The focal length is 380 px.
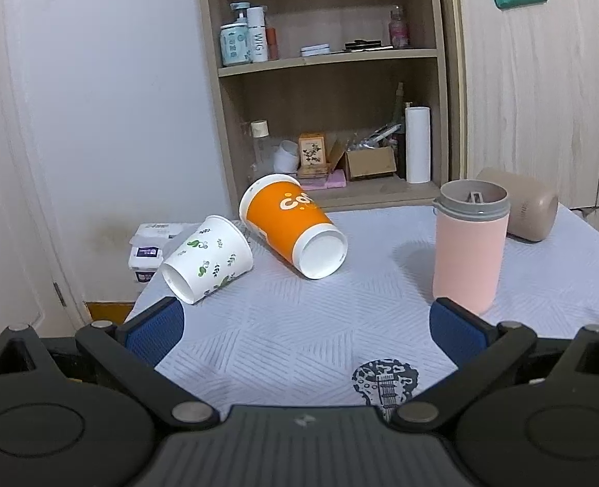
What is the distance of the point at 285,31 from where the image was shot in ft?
3.014

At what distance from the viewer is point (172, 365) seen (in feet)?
1.004

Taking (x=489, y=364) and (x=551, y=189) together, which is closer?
(x=489, y=364)

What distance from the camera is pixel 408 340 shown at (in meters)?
0.310

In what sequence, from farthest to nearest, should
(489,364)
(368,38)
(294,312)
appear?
(368,38), (294,312), (489,364)

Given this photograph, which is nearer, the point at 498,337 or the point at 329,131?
the point at 498,337

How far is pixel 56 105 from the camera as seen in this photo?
42.29 inches

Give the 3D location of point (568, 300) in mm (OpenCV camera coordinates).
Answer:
(268, 63, 312)

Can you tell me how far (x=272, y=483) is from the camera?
4.4 cm

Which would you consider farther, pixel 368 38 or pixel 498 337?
pixel 368 38

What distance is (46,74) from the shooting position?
1.021 meters

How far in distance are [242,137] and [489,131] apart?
56.9 centimetres

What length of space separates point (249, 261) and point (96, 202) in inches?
42.49

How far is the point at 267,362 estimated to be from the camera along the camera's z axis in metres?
0.305

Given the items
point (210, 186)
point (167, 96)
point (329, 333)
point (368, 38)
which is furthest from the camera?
point (210, 186)

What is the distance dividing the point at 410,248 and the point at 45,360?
426 millimetres

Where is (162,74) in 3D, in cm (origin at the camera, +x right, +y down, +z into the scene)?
(-42.3, -50.9, 104.2)

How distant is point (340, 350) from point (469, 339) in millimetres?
208

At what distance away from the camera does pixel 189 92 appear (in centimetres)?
106.6

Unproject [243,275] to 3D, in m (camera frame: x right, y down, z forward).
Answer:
(-0.063, 0.036, 0.431)

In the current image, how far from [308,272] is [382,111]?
750mm

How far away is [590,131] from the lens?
0.667 meters

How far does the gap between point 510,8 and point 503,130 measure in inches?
10.19
